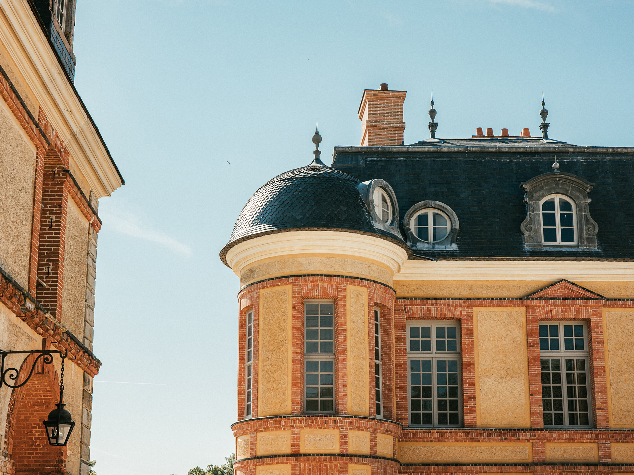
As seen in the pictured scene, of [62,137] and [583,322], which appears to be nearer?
[62,137]

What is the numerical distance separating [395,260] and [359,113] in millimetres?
6827

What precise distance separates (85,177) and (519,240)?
10.1 metres

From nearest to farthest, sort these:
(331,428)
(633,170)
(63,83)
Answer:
(63,83) < (331,428) < (633,170)

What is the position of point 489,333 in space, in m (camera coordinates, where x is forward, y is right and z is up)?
(19.69, 3.77, -2.09)

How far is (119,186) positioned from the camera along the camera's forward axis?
1637 cm

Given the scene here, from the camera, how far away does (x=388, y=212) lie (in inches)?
794

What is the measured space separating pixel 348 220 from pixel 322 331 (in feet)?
7.76

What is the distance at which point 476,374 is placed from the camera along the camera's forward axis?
63.8 feet

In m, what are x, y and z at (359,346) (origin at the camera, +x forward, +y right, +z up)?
(18.42, 0.86, -2.23)

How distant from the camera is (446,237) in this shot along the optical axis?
2043 centimetres

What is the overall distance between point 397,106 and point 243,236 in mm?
6686

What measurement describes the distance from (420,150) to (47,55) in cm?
1208

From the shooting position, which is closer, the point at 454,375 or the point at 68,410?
the point at 68,410

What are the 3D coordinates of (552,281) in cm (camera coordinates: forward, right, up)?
(2006, 523, -97)

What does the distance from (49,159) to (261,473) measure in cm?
802

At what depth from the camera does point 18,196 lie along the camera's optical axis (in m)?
11.3

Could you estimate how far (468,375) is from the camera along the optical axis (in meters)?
19.4

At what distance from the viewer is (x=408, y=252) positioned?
19.6m

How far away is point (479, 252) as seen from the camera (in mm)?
20162

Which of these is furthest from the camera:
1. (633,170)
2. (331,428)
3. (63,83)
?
(633,170)

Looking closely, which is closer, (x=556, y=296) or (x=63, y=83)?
(x=63, y=83)

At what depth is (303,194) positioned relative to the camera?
63.0 feet
